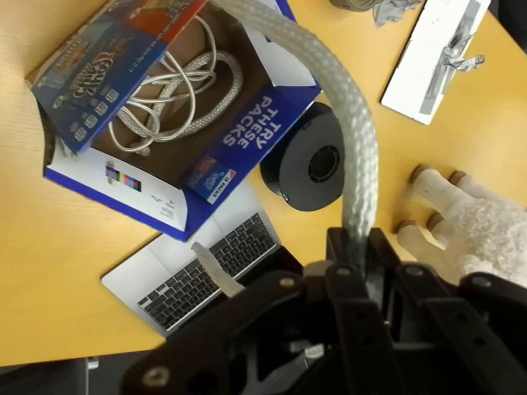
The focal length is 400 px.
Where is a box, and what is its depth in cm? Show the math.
Position in the image: (168, 187)
Opposite edges: (77, 32), (240, 181)
Size in the image = √((240 - 77)² + (181 - 32)²) = 221 px
Physical size ≈ 25.0 cm
Depth = focal length · physical size / size in the image = 400 · 25.0 / 221 = 45.2 cm
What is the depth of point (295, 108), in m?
0.450
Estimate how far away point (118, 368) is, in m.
0.796
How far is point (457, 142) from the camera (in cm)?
107.8
